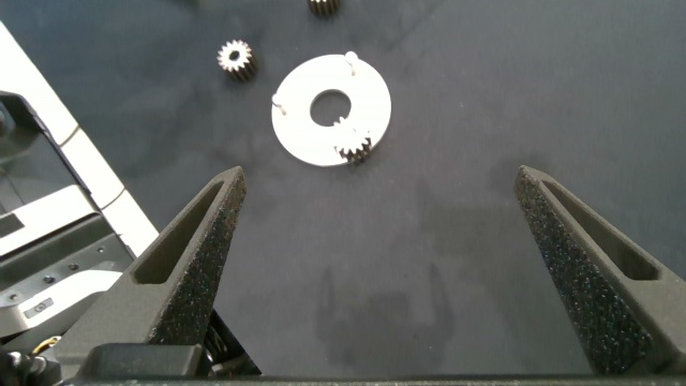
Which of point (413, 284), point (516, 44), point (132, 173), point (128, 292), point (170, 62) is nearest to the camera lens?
point (128, 292)

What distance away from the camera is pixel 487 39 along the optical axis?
398 millimetres

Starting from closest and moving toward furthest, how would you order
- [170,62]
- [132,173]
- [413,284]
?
[413,284] → [132,173] → [170,62]

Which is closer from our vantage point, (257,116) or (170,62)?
(257,116)

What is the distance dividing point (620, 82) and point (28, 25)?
779 millimetres

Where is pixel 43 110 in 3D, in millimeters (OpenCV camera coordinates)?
(-412, -112, 468)

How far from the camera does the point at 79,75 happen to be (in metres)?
0.472

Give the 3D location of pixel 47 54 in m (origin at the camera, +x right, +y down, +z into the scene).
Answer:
(-0.425, -0.198, 0.490)

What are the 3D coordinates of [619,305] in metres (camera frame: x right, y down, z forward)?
(0.058, 0.024, 0.073)

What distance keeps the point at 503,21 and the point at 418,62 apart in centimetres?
10.9

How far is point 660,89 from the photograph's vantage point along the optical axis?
0.357 metres

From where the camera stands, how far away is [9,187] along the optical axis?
449 mm

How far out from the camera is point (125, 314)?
0.069 meters

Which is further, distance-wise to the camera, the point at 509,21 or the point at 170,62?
the point at 170,62

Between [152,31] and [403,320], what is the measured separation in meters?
0.491

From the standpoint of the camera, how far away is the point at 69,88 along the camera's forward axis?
0.469 metres

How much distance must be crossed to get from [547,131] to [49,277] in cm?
59.8

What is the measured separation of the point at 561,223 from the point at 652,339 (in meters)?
0.035

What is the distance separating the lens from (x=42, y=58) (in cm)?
48.9

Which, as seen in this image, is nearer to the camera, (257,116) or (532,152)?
(532,152)

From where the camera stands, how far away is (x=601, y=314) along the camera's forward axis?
79 mm

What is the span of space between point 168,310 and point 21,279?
1.629 feet

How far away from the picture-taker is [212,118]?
0.424 meters
